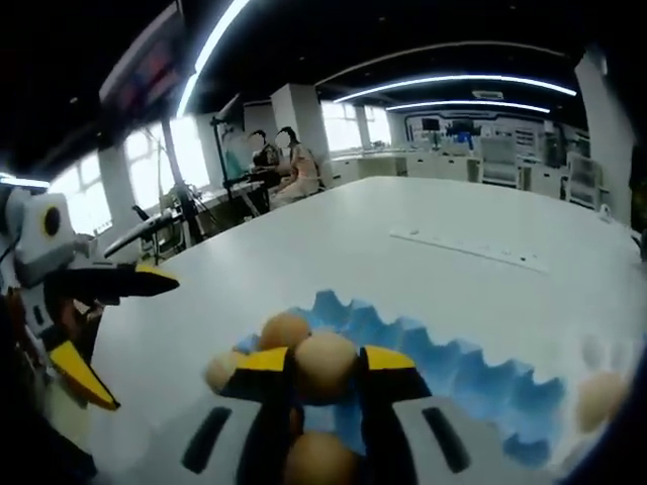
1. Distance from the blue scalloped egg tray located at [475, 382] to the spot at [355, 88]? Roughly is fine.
Approximately 584 cm.
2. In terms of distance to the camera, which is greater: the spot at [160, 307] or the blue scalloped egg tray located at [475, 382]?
The spot at [160, 307].
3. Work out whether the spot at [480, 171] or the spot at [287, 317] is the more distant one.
The spot at [480, 171].
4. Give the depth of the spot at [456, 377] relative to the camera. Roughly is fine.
Approximately 10 cm.
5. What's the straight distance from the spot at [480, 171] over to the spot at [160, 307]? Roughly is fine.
Approximately 256 cm.
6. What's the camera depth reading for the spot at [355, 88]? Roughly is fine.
Approximately 416 cm.
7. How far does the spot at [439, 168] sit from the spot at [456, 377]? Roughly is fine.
Approximately 249 cm.
